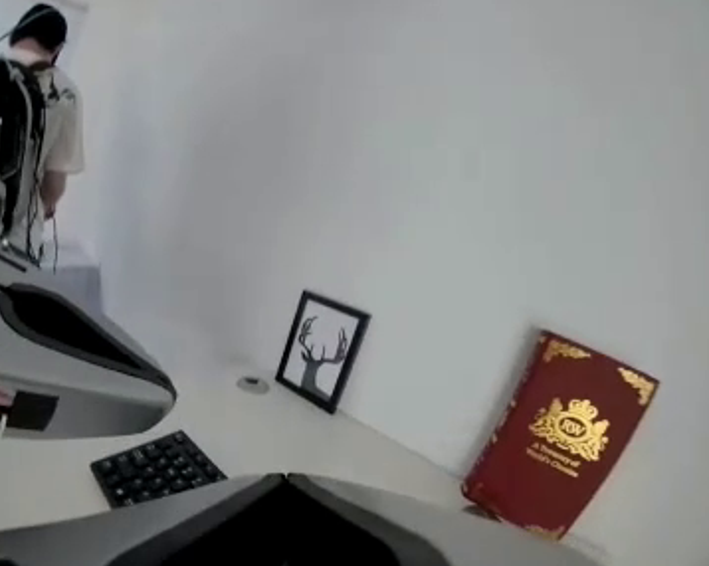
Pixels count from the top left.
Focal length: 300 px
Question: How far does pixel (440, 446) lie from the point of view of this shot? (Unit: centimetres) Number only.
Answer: 45.5

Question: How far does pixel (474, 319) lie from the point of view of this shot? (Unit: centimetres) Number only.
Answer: 46.0

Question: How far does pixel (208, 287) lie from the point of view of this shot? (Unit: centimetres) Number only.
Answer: 72.2

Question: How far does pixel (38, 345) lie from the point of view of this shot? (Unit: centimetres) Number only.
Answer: 5.9

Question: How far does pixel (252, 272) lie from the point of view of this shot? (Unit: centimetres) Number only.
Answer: 65.9

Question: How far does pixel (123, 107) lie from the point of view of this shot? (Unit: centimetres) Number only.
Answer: 104.2

